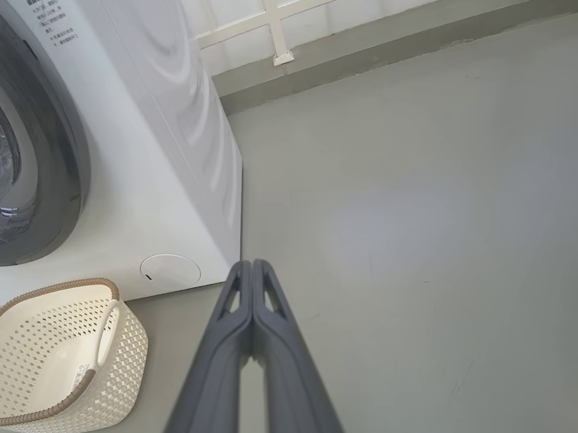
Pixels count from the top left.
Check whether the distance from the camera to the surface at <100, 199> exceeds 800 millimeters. No.
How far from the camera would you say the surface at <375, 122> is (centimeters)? 83.3 centimeters.
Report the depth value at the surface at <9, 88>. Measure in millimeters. 268 millimeters.
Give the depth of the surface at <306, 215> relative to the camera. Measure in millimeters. 663 millimeters.
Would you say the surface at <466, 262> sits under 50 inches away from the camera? Yes.
